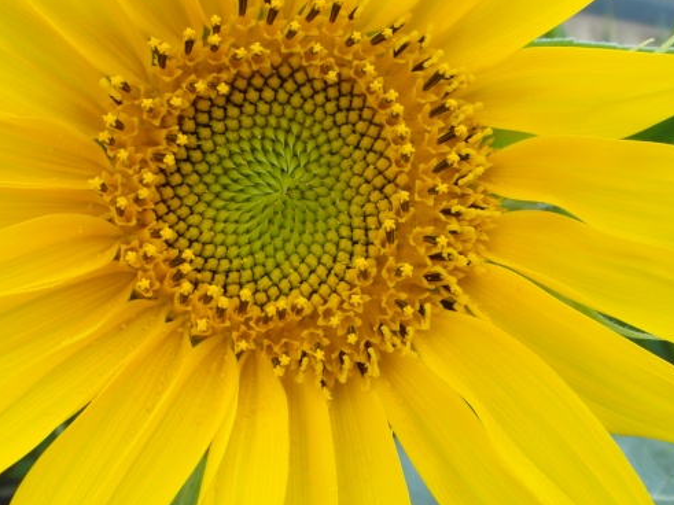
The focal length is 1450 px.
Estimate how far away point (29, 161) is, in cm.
25.2
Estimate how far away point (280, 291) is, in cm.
27.9
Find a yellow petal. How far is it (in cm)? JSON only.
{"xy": [655, 194], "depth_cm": 24.1}
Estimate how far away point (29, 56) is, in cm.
24.5
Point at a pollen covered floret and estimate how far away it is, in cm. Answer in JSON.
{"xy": [299, 183], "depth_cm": 28.1}
